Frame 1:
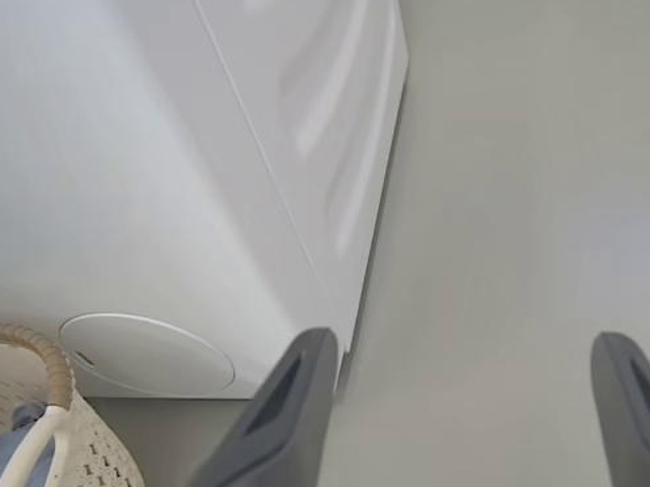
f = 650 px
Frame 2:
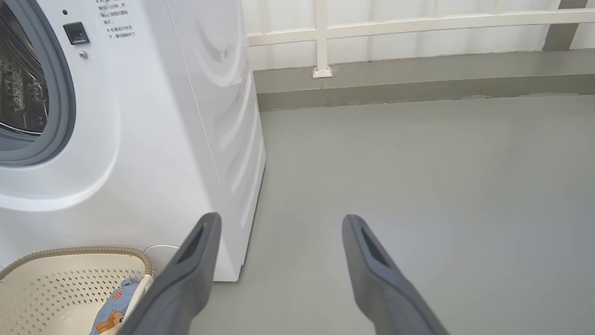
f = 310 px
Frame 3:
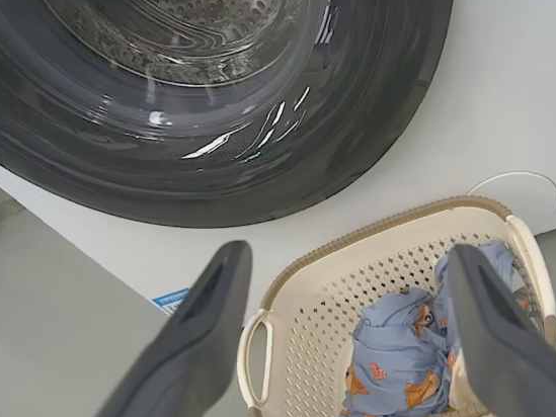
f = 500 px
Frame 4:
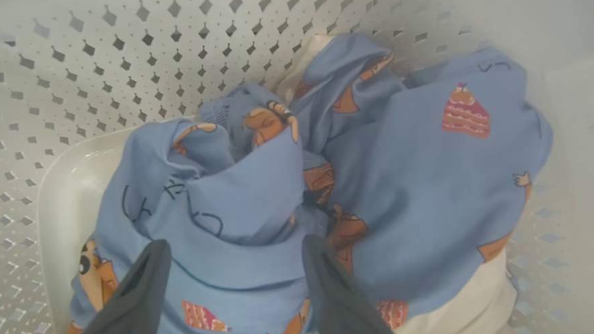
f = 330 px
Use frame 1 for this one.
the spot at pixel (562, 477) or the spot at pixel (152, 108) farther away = spot at pixel (562, 477)
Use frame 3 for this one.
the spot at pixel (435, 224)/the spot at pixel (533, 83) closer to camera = spot at pixel (533, 83)
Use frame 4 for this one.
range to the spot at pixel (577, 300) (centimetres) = 15
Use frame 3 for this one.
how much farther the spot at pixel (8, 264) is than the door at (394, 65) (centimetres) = 109
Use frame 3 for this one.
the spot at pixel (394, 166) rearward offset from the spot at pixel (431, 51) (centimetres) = 13
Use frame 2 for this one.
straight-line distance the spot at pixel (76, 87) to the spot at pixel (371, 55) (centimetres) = 111
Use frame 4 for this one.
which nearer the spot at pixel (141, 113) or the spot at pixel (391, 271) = spot at pixel (391, 271)
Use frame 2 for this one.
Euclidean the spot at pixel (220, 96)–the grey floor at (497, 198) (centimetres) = 61
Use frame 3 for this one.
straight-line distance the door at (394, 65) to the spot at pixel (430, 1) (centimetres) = 5
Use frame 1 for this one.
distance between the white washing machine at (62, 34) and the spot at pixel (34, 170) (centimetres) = 8
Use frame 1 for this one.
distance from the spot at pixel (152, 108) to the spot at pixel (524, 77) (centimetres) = 49
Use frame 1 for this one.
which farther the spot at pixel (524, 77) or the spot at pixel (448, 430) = spot at pixel (524, 77)
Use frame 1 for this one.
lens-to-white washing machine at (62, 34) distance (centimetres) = 25
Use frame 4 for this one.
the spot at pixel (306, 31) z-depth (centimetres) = 15
